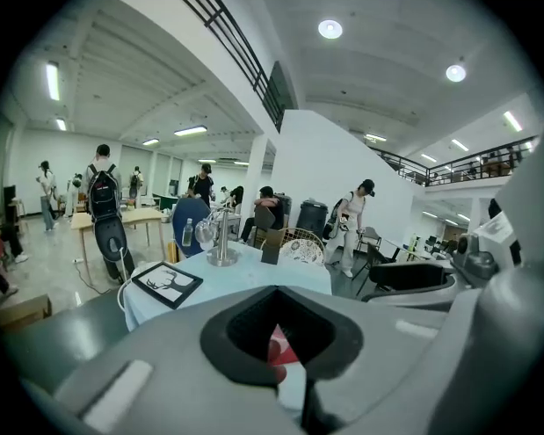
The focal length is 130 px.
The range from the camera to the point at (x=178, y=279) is 368 mm.
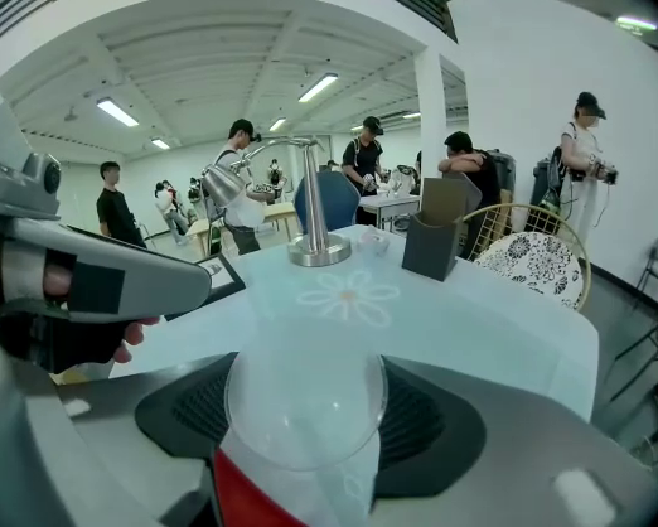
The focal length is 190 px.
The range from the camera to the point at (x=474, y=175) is 1253 mm.
